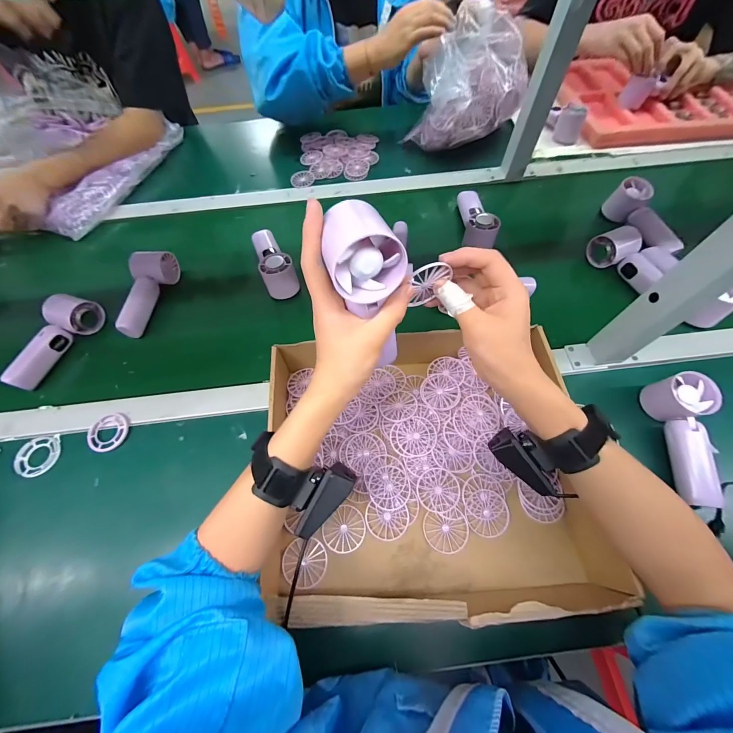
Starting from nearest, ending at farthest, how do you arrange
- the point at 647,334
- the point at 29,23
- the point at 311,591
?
the point at 311,591 → the point at 647,334 → the point at 29,23

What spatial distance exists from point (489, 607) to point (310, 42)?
3.035 feet

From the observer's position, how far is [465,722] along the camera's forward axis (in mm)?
209

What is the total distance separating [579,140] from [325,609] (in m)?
1.00

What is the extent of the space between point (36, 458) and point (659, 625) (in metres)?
0.69

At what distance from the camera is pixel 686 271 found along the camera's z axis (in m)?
0.32

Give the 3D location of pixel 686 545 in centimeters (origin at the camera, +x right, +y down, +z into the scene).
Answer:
(24.8, 13.9, 24.6)

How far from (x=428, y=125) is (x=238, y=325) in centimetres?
58.9

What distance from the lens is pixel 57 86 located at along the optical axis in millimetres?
740

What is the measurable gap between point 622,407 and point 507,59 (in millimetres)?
661

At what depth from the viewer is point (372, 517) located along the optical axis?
0.38 metres

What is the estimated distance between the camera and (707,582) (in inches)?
9.33

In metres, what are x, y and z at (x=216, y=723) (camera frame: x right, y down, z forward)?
(-0.089, 0.212, 0.188)

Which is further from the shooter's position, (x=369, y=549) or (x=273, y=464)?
(x=369, y=549)

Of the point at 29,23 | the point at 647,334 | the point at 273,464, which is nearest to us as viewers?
the point at 273,464

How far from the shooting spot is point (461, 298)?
26.8 cm

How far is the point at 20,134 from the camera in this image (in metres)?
0.68

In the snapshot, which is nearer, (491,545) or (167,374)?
(491,545)

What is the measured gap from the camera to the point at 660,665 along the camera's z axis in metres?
0.21

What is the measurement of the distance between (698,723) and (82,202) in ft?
3.37

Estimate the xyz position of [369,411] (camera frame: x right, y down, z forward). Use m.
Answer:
(0.004, 0.060, 0.426)

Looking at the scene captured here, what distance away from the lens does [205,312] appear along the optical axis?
0.66 meters

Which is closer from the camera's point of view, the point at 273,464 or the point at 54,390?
the point at 273,464
